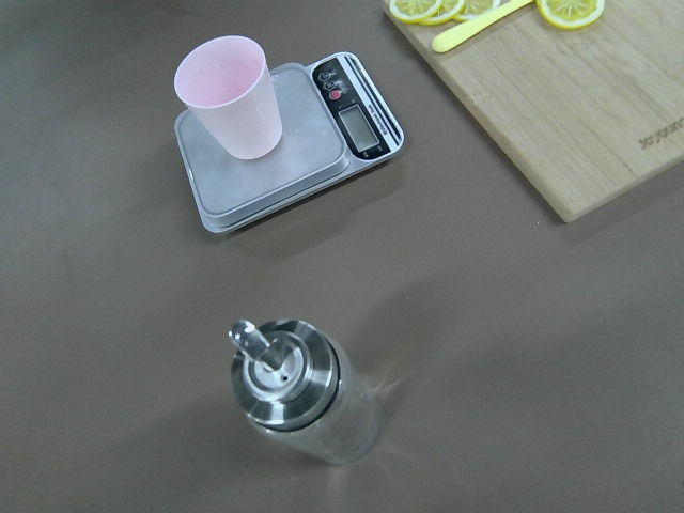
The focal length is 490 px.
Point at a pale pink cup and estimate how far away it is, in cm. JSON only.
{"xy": [221, 80], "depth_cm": 43.8}
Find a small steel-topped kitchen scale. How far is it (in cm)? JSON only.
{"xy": [340, 128], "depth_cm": 47.5}
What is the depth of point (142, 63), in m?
0.609
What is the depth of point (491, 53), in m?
0.484
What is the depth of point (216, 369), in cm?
41.8
